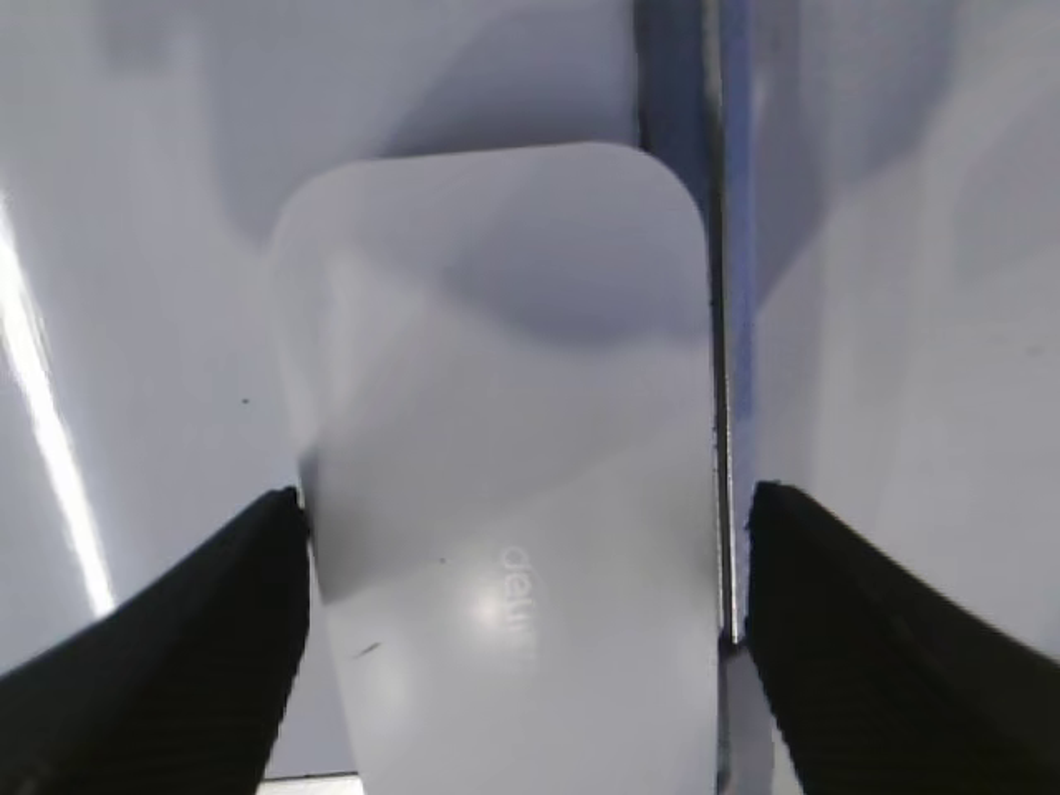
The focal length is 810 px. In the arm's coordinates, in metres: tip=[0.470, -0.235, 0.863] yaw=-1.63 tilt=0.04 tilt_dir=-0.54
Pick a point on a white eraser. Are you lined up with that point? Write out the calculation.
White eraser: pixel (505, 448)
Where the gripper would land: (525, 521)
Offset right in the picture: about -0.003 m
Offset up in the picture: about 0.012 m
Picture right, in the arm's axes = (cos(yaw), sin(yaw)) = (cos(-1.63), sin(-1.63)) = (-0.059, -0.998)
Picture up, in the arm's axes = (-sin(yaw), cos(yaw)) = (0.998, -0.059)
Move = offset right * picture right + offset up * picture up = -0.003 * (-0.059, -0.998) + 0.012 * (0.998, -0.059) = (0.012, 0.002) m
Goal = tip + move = (0.470, -0.235) + (0.012, 0.002) = (0.482, -0.233) m
Length of the move = sqrt(0.012^2 + 0.002^2) = 0.012 m
Lined up (within 0.02 m)? 0.012 < 0.02, so yes
